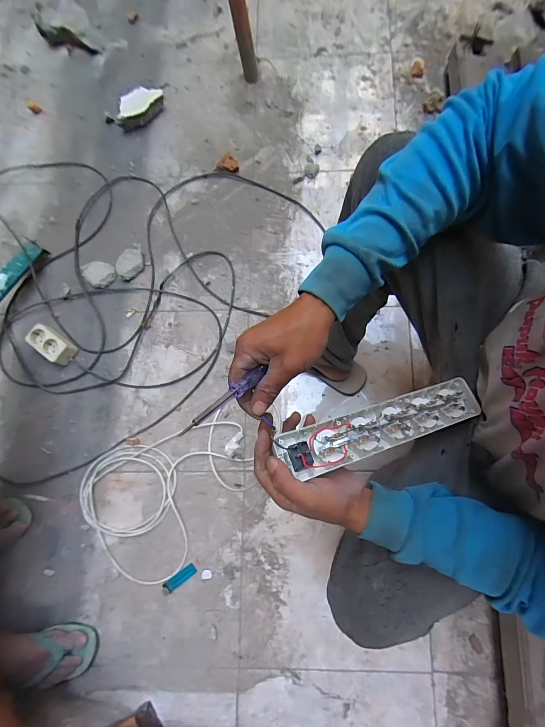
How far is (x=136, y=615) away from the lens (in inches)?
27.97

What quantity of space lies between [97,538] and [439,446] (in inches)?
29.97

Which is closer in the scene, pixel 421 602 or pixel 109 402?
pixel 421 602

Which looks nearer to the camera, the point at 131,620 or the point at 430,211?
the point at 430,211

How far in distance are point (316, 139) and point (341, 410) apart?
2.494ft

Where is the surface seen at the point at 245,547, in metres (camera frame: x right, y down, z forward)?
(-0.053, 0.412, 0.716)

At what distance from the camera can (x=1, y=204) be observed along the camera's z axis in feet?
3.498

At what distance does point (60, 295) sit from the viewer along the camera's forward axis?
94.3 centimetres

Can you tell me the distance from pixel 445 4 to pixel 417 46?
0.600ft

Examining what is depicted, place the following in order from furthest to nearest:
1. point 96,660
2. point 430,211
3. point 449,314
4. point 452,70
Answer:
1. point 452,70
2. point 96,660
3. point 449,314
4. point 430,211

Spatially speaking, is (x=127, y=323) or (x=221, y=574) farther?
(x=127, y=323)

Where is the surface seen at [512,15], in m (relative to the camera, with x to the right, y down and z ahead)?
(0.726, -1.030, 1.005)

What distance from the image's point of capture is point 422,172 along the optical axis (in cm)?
30.1

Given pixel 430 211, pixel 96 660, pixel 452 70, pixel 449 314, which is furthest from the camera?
pixel 452 70

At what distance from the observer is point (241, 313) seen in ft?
2.833

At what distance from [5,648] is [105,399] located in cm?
52.9

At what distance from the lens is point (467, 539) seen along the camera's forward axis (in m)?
0.319

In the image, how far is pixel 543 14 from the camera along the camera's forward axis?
0.974 meters

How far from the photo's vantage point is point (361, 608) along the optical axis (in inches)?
13.40

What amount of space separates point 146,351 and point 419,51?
3.852 ft

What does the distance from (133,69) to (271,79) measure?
1.386 feet

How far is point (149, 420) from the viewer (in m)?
0.826

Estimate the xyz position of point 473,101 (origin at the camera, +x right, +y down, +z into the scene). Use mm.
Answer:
(177, -224, 289)
